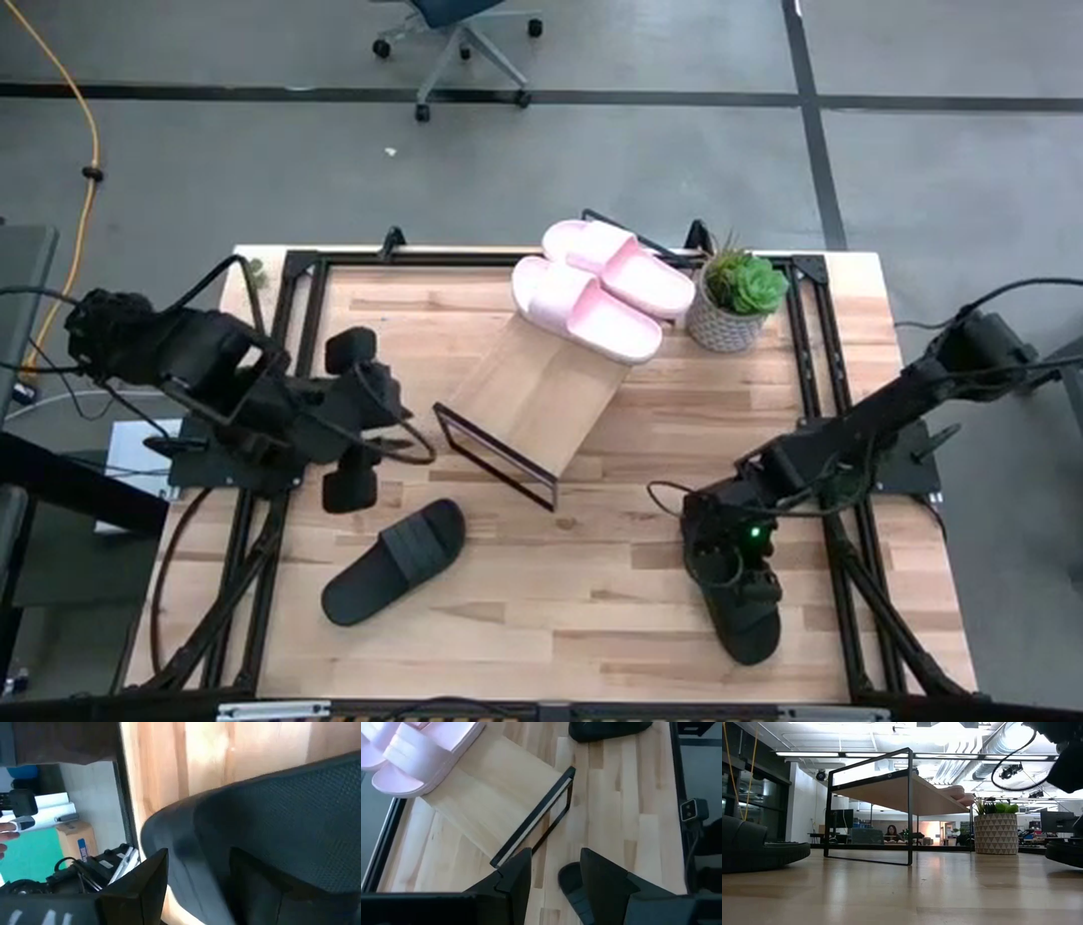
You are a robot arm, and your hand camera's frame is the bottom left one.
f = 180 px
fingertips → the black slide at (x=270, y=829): 0.043 m
